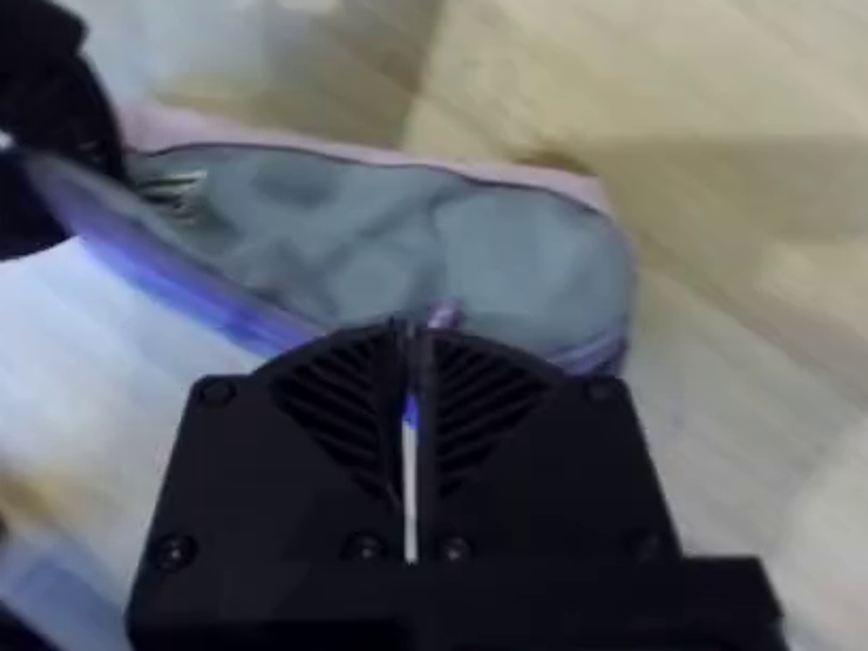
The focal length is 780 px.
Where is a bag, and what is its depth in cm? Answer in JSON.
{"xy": [292, 235], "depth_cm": 25.4}
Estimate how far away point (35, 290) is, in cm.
34.3
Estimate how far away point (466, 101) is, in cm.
29.6
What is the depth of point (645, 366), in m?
0.300
